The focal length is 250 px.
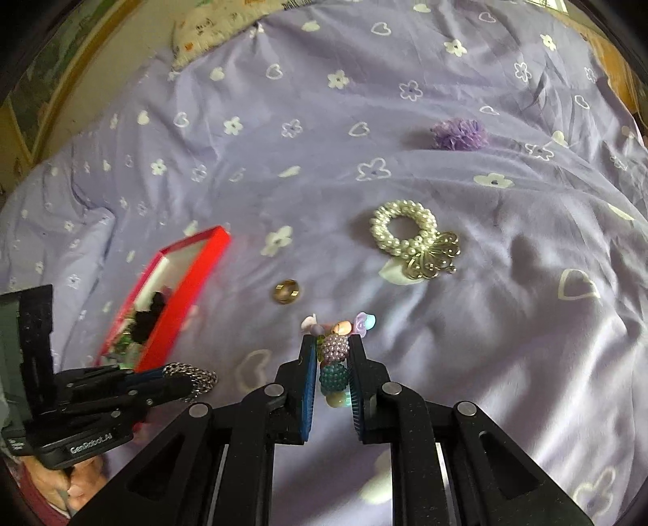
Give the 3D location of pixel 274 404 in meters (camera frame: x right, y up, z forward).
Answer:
(-0.018, -0.041, 0.072)

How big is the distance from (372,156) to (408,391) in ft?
1.01

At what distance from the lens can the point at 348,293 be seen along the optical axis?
0.19 metres

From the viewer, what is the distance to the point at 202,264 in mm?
283

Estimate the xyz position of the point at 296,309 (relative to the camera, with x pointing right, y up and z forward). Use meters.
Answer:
(-0.027, -0.026, 0.201)

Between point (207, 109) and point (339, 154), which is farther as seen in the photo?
point (207, 109)

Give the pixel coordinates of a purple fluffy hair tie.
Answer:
(457, 134)

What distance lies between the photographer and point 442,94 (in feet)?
1.07

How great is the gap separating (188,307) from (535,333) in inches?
12.77

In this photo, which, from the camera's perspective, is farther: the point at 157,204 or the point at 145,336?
the point at 157,204

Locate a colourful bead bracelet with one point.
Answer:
[335,352]

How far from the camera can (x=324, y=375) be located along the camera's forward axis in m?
0.11

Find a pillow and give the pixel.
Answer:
[227,24]

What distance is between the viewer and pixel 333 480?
3.79 inches

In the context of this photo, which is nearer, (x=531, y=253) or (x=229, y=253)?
(x=531, y=253)

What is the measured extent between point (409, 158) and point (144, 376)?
355 mm

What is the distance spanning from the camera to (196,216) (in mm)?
452

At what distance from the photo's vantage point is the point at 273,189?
13.73 inches

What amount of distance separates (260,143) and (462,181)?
40.7cm

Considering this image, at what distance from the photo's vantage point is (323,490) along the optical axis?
9.3cm
